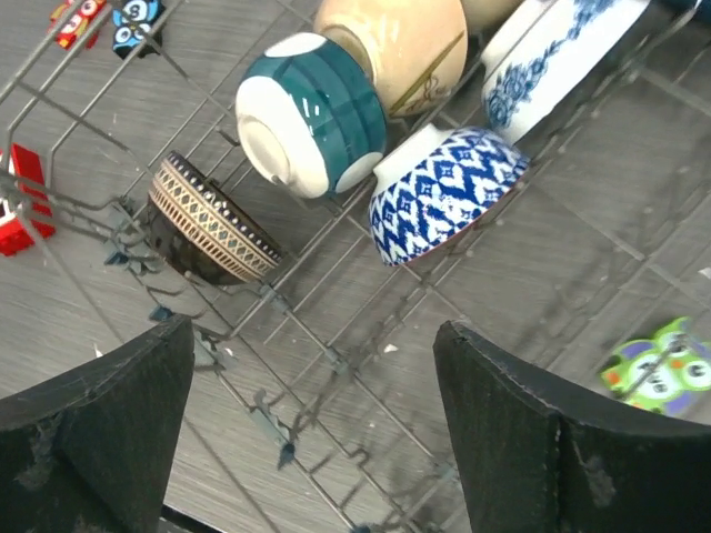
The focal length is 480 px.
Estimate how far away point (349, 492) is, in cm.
38.5
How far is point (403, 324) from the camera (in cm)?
39.4
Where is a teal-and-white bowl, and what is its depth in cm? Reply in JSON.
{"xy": [313, 111], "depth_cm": 29.5}
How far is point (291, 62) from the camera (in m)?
0.298
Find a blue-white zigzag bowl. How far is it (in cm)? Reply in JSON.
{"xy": [441, 189], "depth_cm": 27.5}
